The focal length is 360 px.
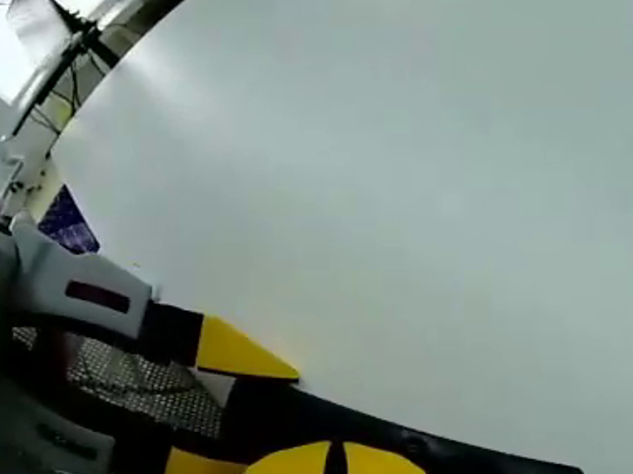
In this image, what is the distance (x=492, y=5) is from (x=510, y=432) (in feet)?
1.00

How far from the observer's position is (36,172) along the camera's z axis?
2764mm

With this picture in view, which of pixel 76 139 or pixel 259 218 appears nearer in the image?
pixel 259 218

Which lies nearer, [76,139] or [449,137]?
[449,137]

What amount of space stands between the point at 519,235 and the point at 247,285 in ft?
0.47

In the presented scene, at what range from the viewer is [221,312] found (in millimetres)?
194

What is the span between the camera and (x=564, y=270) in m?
0.13

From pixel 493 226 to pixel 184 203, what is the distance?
0.691ft

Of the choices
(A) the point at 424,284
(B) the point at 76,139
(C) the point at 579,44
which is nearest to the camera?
(A) the point at 424,284

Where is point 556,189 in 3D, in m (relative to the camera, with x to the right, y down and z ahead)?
(0.115, -0.026, 0.143)

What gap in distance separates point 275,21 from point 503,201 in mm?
332

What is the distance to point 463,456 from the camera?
0.10 meters

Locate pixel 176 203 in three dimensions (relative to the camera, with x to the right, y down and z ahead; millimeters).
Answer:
(-109, -28, 262)

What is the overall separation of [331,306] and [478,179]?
0.10 m

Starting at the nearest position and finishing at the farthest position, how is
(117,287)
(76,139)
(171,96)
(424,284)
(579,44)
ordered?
1. (117,287)
2. (424,284)
3. (579,44)
4. (171,96)
5. (76,139)

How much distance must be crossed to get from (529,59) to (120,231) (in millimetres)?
349

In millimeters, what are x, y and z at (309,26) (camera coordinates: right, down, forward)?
(-9, -212, 311)

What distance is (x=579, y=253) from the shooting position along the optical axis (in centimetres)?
12.6

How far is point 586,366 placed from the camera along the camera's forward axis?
105 mm

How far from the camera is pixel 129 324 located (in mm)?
121

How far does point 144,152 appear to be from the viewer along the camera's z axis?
1.096 ft

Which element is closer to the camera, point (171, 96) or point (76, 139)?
point (171, 96)

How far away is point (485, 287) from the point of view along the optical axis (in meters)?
0.14
